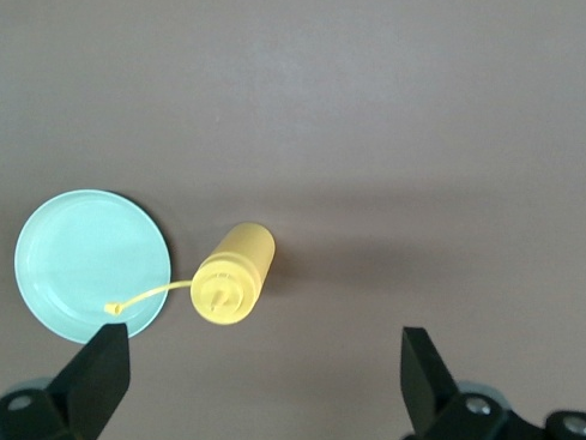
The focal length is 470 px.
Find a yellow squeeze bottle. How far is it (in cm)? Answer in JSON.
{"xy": [227, 287], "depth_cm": 41.8}
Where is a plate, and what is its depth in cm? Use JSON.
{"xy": [90, 251], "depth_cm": 59.0}
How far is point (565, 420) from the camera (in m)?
0.098
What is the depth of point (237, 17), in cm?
56.2
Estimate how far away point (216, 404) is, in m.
0.612
